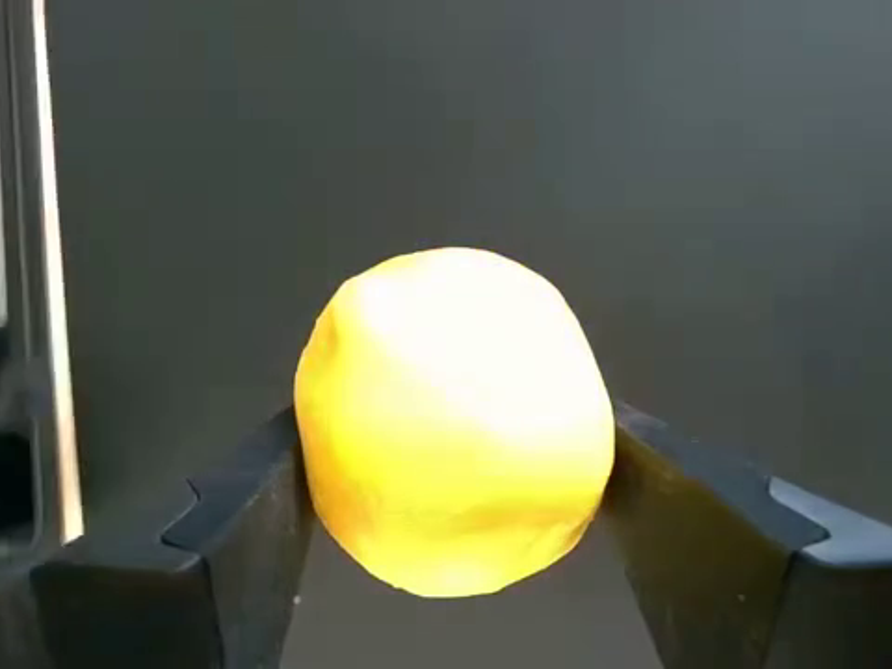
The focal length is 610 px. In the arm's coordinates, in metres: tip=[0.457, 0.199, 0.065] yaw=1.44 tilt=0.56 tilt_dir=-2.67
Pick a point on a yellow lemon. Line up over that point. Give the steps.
Yellow lemon: at (454, 419)
Going straight down, the gripper lands at: (473, 438)
Offset right in the picture ~ 0.005 m, ignoring height (the point only appears left of the landing spot because of the viewpoint)
Offset up in the picture ~ 0.005 m
Picture right, in the arm's axes = (cos(yaw), sin(yaw)) = (cos(1.44), sin(1.44)) = (0.130, 0.991)
Picture up, in the arm's axes = (-sin(yaw), cos(yaw)) = (-0.991, 0.130)
Move = offset right * picture right + offset up * picture up = 0.005 * (0.130, 0.991) + 0.005 * (-0.991, 0.130) = (-0.004, 0.006) m
New position = tip + move = (0.457, 0.199) + (-0.004, 0.006) = (0.453, 0.205) m
Distance to move = sqrt((-0.004)**2 + 0.006**2) = 0.007 m
Lined up before the move (within 0.02 m)? 0.007 < 0.02, so yes
